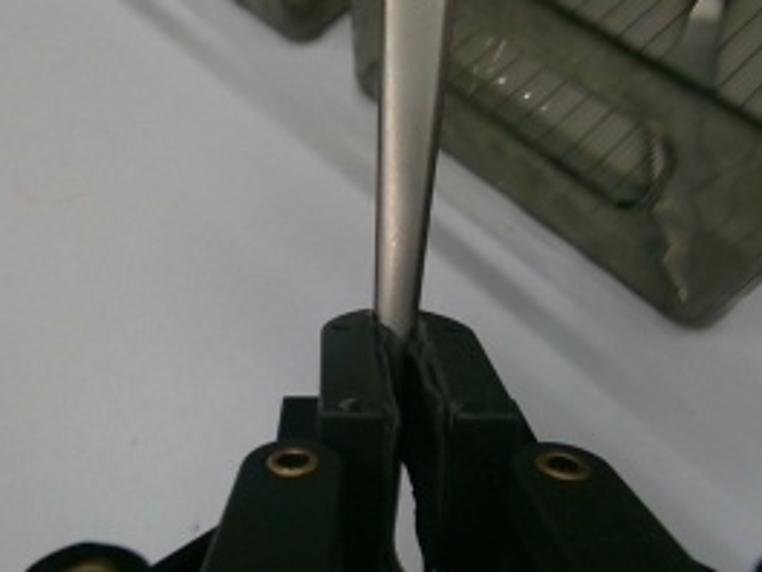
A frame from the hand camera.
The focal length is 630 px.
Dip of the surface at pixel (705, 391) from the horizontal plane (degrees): 0
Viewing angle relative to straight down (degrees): 27
